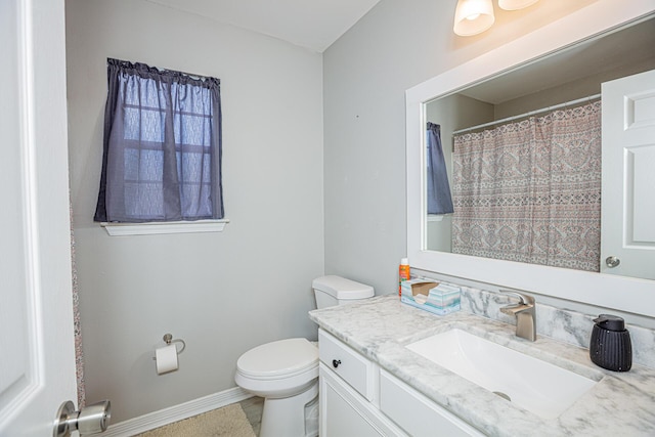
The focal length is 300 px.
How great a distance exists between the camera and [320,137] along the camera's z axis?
232 cm

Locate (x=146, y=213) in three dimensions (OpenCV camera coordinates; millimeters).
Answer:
(-1020, -29, 1684)

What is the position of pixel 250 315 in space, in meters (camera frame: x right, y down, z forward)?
(-0.53, 0.67, 2.05)

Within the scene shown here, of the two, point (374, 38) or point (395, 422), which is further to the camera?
point (374, 38)

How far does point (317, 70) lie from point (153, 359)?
2257 mm

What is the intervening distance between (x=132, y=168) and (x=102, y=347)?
0.99 meters

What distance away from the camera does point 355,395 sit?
1045mm

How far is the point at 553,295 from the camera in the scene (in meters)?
1.00

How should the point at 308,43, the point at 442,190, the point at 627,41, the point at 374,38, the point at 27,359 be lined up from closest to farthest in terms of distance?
the point at 27,359, the point at 627,41, the point at 442,190, the point at 374,38, the point at 308,43

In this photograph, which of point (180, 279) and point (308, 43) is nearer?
point (180, 279)

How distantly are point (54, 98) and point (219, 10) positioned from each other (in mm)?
1672

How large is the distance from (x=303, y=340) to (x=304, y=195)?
39.9 inches

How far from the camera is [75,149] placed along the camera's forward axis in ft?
5.09

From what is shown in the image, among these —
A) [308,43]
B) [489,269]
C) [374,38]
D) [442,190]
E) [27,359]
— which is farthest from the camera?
[308,43]

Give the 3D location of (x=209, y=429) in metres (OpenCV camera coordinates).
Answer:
(-0.69, 1.24, 1.75)

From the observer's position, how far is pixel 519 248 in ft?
3.65

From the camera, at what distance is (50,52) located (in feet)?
1.69

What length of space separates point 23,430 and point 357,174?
176 centimetres

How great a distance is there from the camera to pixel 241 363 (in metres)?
1.58

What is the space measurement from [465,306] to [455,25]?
114 cm

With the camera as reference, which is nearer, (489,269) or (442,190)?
(489,269)

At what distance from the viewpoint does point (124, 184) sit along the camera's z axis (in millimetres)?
1616

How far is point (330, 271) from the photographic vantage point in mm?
2254
